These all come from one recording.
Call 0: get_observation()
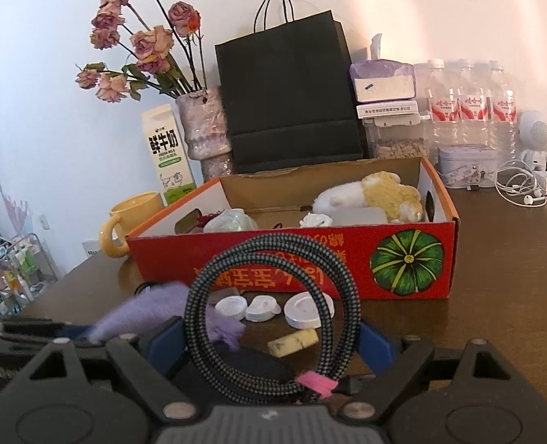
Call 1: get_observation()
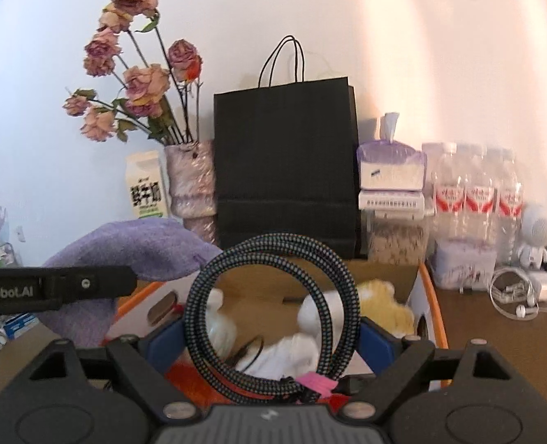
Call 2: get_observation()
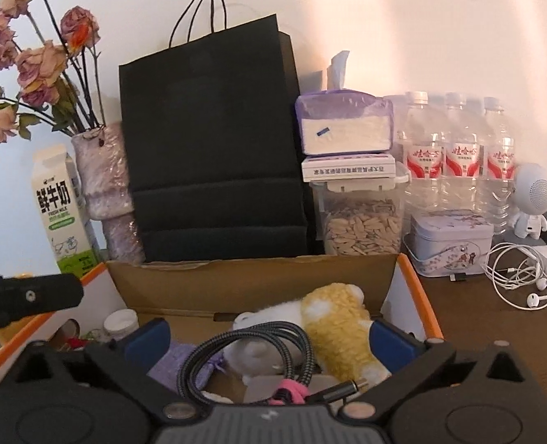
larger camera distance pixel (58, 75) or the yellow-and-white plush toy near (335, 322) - pixel (58, 75)
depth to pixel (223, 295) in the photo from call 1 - 46.6 cm
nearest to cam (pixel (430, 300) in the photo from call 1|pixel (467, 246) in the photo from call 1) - pixel (430, 300) in the photo from call 1
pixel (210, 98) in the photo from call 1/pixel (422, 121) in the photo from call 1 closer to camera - pixel (422, 121) in the photo from call 1
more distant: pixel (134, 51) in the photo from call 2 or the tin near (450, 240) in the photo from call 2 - pixel (134, 51) in the photo from call 2
